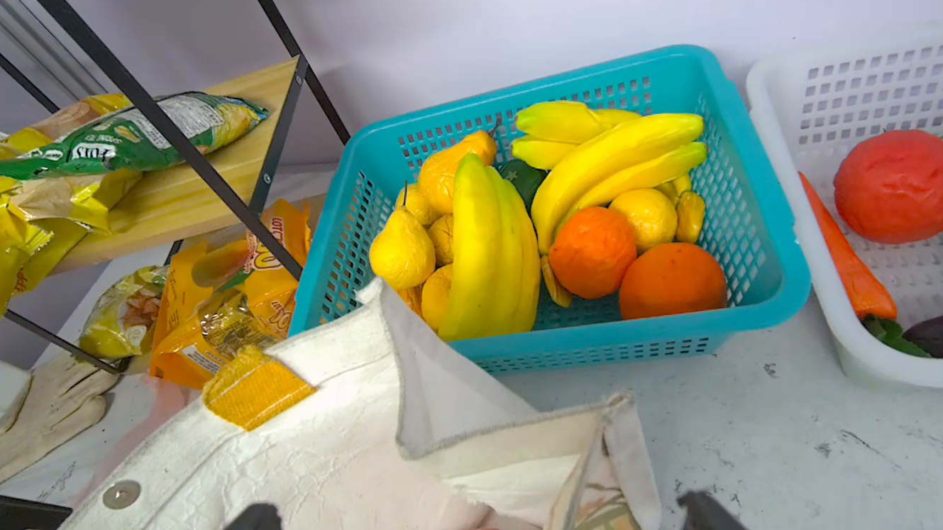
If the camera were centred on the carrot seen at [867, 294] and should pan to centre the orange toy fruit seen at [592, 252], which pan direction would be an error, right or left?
Right
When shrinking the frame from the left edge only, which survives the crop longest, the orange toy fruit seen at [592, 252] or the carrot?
The carrot
